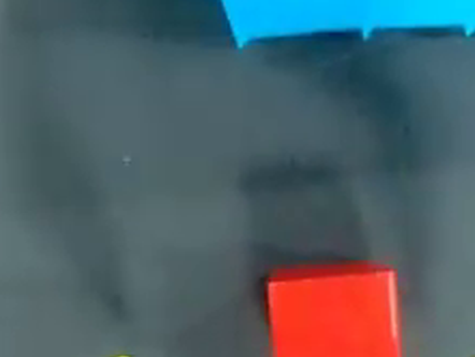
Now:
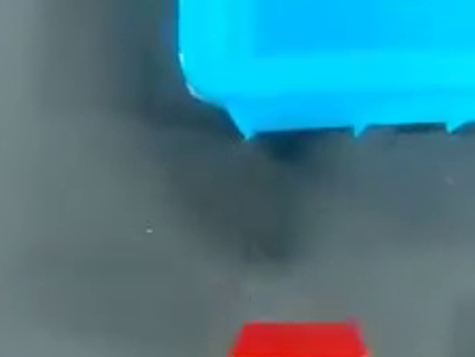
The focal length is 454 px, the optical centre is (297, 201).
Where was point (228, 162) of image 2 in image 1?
[226, 77]
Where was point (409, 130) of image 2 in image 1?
[423, 34]
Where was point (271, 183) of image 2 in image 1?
[275, 101]
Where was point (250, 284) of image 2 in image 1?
[255, 219]
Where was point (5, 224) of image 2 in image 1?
out of view
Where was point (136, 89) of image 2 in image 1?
[118, 12]
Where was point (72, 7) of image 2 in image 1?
out of view
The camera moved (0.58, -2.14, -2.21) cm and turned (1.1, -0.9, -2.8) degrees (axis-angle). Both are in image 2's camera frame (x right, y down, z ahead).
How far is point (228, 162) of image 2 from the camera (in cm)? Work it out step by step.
In image 1: (226, 77)
Lens distortion: small
Corrected for the turn = (226, 77) rotated by (-1.1, 0.9, 2.8) degrees = (240, 83)
Parallax in y = 83 - 162 = -79 px
Pixels from centre = 83 - 201 = -118 px
Depth = (focal length * move down - pixels from centre * move ahead) / parallax = (454 * (-2.14) - (-118) * (-2.21)) / (-79) = (-971.56 - 260.78) / (-79) = -1232.34 / (-79) = 15.6 cm
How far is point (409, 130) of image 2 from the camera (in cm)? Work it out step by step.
In image 1: (423, 34)
Lens distortion: too large to triangulate
Depth by eye ≈ 15.5 cm
